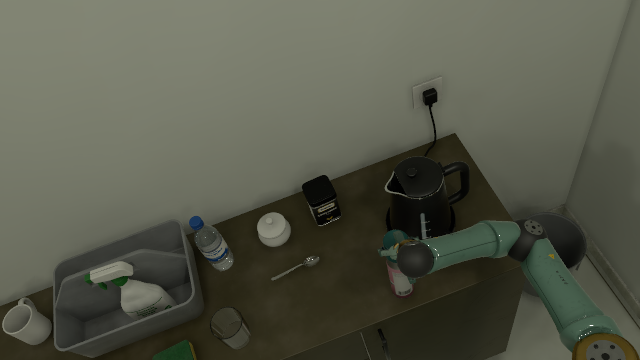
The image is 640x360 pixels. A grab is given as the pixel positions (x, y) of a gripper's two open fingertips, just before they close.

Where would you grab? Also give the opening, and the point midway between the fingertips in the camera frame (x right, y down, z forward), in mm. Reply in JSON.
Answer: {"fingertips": [[305, 202], [336, 189]], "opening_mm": 89, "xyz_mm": [2, 43, 1451]}

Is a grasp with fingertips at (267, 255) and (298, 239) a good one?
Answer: No

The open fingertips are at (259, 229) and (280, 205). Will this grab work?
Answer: No

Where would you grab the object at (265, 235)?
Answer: [[257, 235], [287, 219]]

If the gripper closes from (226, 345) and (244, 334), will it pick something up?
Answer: No

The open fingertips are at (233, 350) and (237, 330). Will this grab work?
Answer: No

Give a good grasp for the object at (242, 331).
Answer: [[226, 349], [250, 320]]

